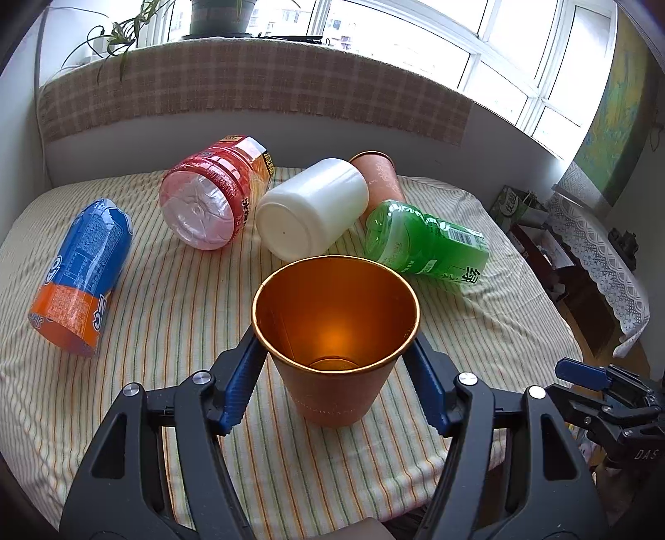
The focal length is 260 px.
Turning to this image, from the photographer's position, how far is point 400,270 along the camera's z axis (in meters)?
0.228

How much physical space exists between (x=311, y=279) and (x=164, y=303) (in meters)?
0.130

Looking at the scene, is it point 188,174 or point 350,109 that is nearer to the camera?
point 188,174

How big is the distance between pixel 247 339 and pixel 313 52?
16.85 inches

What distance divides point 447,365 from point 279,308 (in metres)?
0.079

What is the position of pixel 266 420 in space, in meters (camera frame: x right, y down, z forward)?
(-0.042, 0.098, 0.134)

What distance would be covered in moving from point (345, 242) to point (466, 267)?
0.415 feet

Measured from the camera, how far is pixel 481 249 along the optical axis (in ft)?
0.731

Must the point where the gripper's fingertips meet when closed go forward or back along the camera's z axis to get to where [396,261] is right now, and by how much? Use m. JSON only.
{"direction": "forward", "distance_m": 0.086}

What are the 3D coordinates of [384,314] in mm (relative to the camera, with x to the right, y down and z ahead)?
(25, 25, 124)

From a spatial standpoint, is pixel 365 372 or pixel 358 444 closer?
pixel 365 372

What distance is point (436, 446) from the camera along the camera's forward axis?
138mm

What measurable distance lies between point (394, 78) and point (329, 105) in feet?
0.440

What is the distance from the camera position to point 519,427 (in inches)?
2.07

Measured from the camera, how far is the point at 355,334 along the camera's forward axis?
13.9 centimetres

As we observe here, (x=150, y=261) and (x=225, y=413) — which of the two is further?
(x=150, y=261)

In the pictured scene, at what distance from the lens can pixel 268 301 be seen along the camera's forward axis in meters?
0.111

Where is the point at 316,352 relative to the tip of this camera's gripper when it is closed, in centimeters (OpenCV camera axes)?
(-1.0, 1.8, 1.6)

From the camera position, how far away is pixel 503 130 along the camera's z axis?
495 millimetres

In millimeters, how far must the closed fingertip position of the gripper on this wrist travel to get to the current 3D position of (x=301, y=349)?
24

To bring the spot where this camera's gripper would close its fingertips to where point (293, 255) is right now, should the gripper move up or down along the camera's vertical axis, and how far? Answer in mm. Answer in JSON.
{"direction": "up", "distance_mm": 42}

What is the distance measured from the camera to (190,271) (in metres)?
0.196

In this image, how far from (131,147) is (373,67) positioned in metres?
0.453

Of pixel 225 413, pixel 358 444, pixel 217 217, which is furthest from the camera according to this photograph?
pixel 217 217

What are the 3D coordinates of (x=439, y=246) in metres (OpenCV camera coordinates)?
(0.095, -0.015, 0.216)

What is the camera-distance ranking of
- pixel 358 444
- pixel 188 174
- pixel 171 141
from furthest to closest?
pixel 171 141, pixel 188 174, pixel 358 444

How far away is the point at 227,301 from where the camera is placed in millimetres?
186
